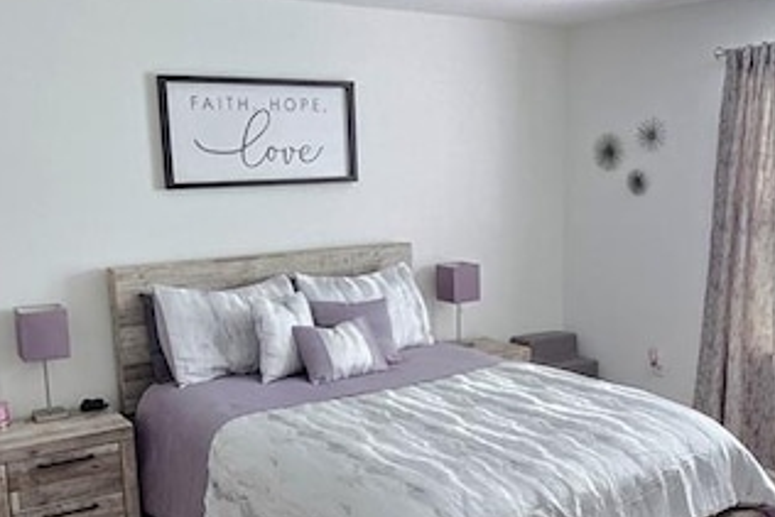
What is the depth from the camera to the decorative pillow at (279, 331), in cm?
370.5
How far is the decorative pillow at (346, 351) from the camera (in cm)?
371.9
